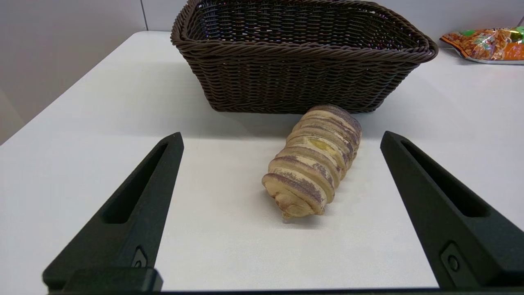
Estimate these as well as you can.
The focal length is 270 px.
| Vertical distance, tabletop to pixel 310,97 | 1.3 in. |
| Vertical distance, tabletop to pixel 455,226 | 5.3 in. |
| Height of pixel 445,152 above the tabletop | 0.0 in. |
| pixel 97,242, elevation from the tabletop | 5.3 in. |
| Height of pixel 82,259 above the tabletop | 5.4 in. |
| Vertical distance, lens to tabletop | 7.8 in. |
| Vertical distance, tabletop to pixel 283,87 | 1.9 in. |
